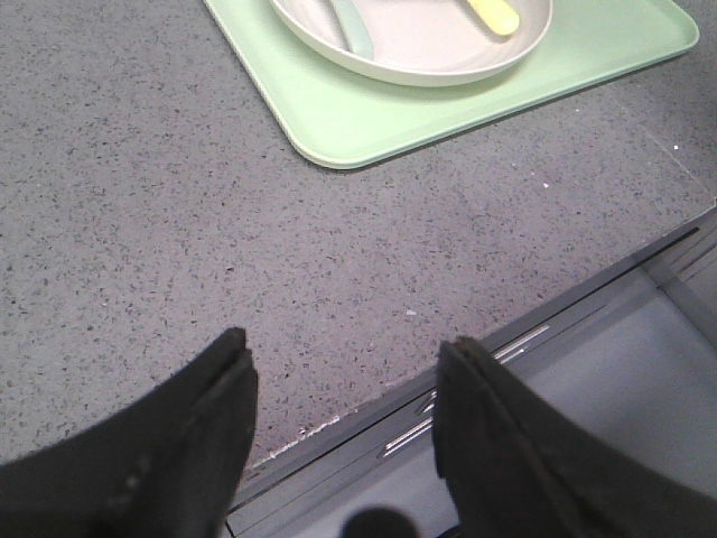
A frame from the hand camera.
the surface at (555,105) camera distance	16 in
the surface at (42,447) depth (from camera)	10 in
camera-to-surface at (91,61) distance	14 in
